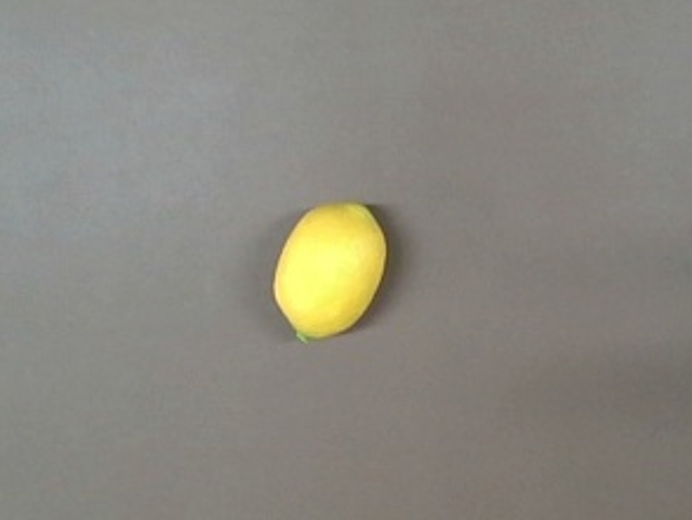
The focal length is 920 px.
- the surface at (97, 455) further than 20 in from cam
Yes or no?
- Yes
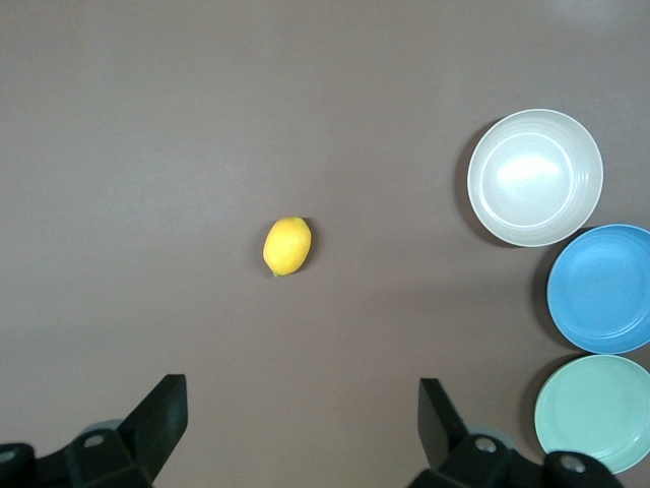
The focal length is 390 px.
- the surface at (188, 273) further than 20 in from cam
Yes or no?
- Yes
